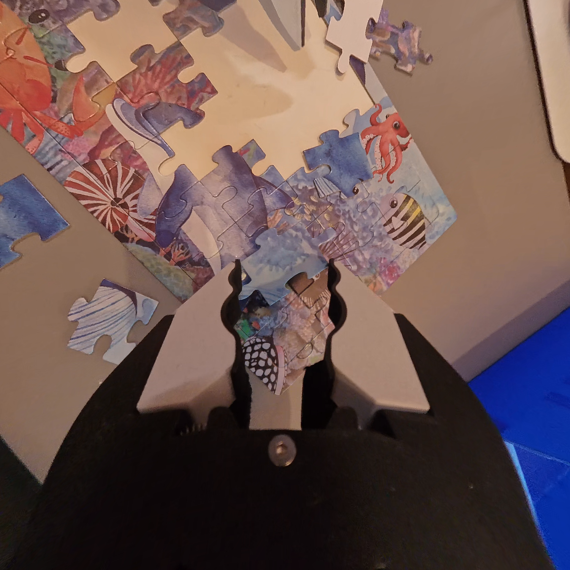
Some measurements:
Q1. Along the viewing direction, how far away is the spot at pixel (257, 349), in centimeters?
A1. 17.5 cm

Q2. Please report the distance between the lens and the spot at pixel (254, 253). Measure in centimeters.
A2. 16.8 cm

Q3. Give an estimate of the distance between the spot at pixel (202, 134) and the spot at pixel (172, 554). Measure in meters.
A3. 0.184 m

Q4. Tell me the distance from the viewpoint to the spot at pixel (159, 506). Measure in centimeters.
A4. 4.2 cm

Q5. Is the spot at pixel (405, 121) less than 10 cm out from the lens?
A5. no

